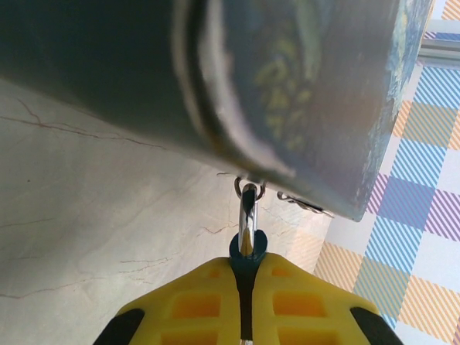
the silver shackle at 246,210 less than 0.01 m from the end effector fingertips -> no
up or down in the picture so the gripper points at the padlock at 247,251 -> Up from the camera's view.
